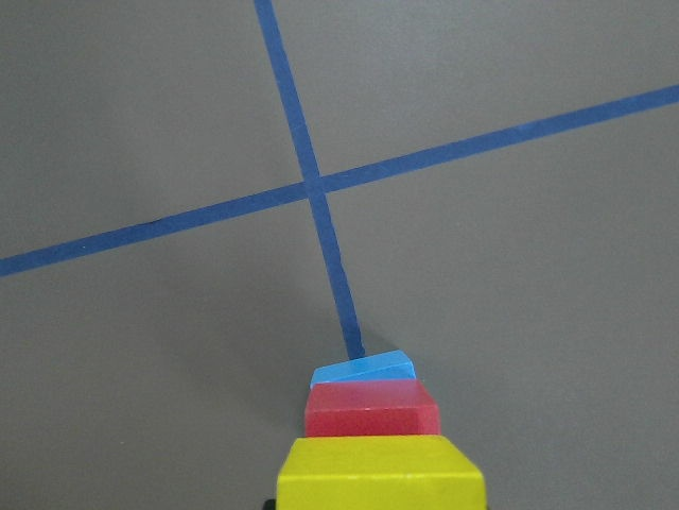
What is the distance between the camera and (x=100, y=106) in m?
0.286

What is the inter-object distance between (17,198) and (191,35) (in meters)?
0.138

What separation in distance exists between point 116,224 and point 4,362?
101 mm

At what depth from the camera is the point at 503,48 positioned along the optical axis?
0.284m

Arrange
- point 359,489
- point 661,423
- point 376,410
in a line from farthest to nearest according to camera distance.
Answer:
point 661,423, point 376,410, point 359,489

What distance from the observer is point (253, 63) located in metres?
0.286

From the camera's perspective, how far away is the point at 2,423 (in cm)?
27.8

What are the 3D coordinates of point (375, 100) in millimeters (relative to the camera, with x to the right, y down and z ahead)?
(20, -90, 284)

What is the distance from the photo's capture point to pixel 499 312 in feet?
0.912

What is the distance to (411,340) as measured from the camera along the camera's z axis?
10.94 inches

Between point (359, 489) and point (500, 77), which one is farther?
point (500, 77)

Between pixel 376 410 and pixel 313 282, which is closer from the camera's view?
pixel 376 410

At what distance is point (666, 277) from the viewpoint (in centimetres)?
27.7

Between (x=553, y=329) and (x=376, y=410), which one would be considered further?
(x=553, y=329)

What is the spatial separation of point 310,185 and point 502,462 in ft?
0.621

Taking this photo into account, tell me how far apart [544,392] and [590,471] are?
0.164 ft

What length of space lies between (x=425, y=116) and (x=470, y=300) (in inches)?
4.25

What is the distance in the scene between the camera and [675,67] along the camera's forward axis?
283mm

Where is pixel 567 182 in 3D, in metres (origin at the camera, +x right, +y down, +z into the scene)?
(0.130, -0.043, 0.281)

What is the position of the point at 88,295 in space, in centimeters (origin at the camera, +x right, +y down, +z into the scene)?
(-14.3, 2.2, 28.1)

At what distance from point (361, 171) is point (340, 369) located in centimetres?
11.1

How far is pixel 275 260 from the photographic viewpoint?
0.921 ft

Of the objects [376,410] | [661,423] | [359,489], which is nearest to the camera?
[359,489]
